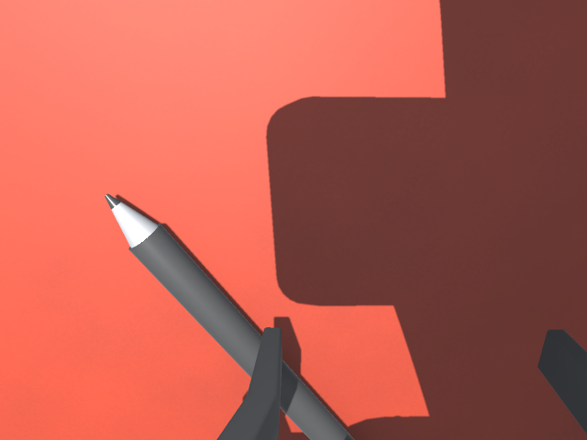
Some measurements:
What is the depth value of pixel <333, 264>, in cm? About 11.7 centimetres.
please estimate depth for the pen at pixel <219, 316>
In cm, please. About 11.1 centimetres.
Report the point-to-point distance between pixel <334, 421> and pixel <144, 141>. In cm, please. About 9.4 centimetres.
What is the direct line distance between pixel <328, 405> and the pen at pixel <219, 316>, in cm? About 5.0 centimetres.
